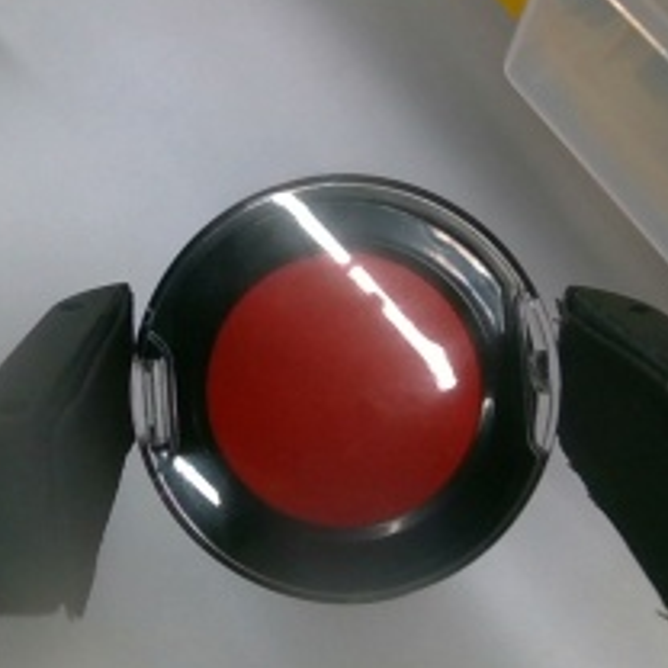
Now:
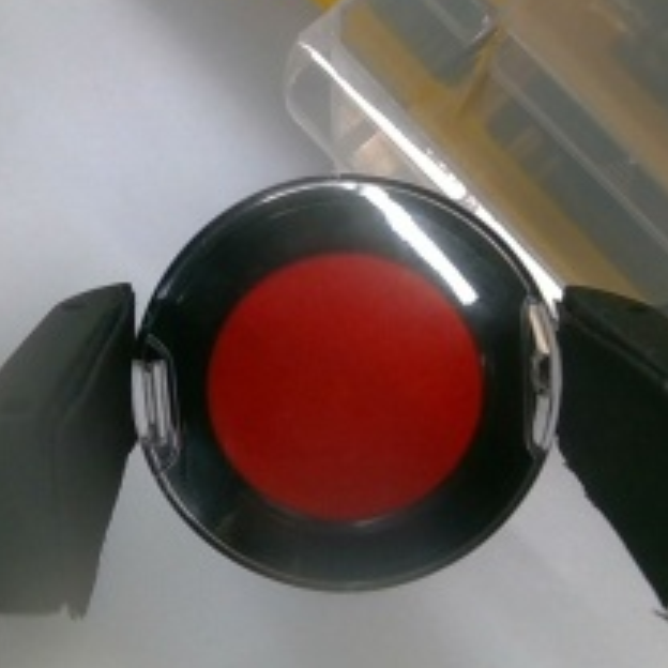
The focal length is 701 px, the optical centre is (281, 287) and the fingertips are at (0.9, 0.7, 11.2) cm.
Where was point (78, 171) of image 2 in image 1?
[156, 113]
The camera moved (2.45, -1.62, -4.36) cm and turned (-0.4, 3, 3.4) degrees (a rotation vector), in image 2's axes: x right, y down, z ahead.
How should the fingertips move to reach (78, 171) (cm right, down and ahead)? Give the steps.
In image 1: (156, 113)
Lens distortion: small
Without the rotation = (156, 113) rotated by (0.4, -3, -3.4) degrees = (107, 115)
Parallax in y = 115 - 171 = -56 px
Pixels from centre = 115 - 287 = -172 px
Depth = (focal length × move down - pixels from centre × move ahead) / parallax = (701 × (-1.62) - (-172) × (-4.36)) / (-56) = (-1135.62 - 749.92) / (-56) = -1885.54 / (-56) = 33.7 cm
Right of the camera = (x - centre x) × depth / focal length = (78 - 281) × 33.7 / 701 = -9.8 cm
Down from the camera = (y - centre y) × depth / focal length = (171 - 287) × 33.7 / 701 = -5.6 cm
Offset = (right, down, depth) - fingertips = (-9.8, -5.6, 33.7) - (0.9, 0.7, 11.2) = (-10.7, -6.3, 22.5) cm
Is that point where the fingertips would close? no
